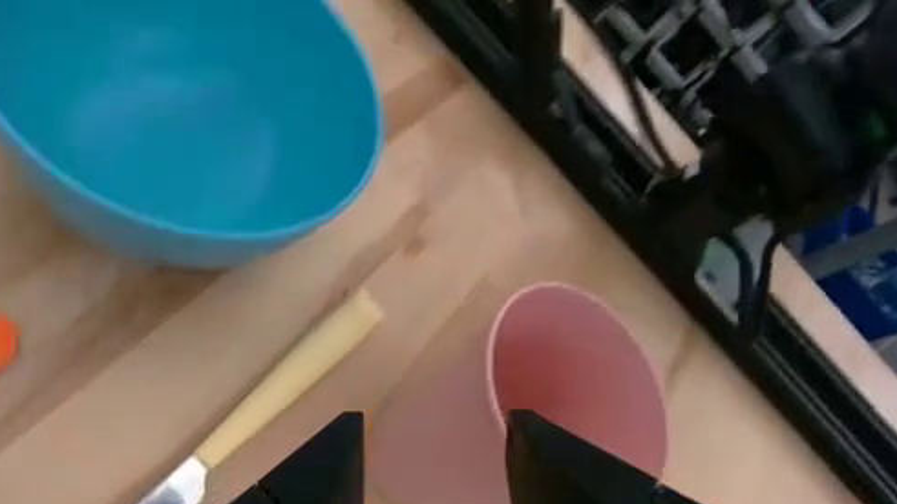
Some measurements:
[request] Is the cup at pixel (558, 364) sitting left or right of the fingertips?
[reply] right
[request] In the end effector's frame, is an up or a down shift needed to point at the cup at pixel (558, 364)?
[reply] down
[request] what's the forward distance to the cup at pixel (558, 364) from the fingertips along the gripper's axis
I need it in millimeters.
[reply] approximately 120 mm
